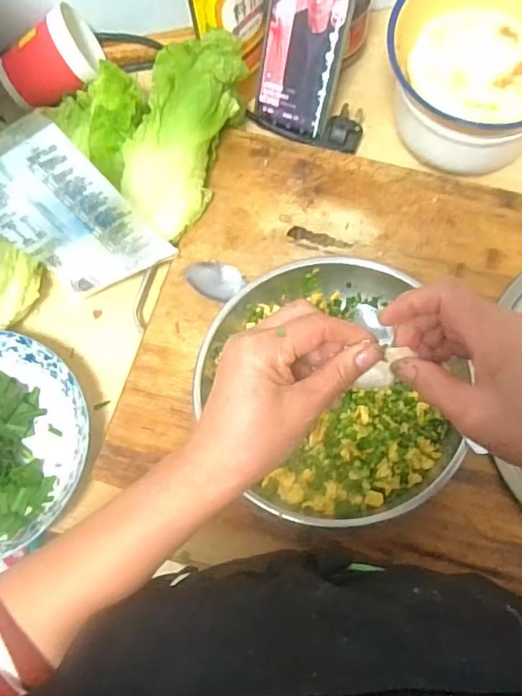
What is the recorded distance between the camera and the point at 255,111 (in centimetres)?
61.6

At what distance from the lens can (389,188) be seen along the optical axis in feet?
1.845

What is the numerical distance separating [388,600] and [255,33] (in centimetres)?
52.5

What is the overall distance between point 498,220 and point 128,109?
0.362 metres

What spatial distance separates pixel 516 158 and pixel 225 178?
0.291 m

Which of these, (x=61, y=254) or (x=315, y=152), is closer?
(x=61, y=254)

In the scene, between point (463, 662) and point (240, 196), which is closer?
point (463, 662)

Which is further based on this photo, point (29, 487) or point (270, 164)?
point (270, 164)

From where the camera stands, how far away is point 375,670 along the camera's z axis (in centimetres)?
20.9

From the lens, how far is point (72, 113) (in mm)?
585

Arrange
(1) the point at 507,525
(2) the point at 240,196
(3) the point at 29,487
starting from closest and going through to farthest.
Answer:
1. (1) the point at 507,525
2. (3) the point at 29,487
3. (2) the point at 240,196

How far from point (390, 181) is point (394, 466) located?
0.286 m

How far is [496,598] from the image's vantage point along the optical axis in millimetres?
273

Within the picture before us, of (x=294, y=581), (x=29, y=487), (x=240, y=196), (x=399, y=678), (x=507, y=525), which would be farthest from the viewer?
(x=240, y=196)

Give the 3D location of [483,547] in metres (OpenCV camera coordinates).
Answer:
(0.176, 0.157, 0.425)

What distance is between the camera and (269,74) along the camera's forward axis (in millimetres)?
593

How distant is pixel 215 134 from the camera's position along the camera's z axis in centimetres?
57.6

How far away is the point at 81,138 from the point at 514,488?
1.610 ft

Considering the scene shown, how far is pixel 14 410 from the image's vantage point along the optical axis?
1.655 feet

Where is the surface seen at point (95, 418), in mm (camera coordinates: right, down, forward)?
(-151, 67, 526)

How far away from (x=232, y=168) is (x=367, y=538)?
373 millimetres

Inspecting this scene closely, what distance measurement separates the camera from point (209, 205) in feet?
1.857

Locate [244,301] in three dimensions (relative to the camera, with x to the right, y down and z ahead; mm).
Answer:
(-13, -38, 498)
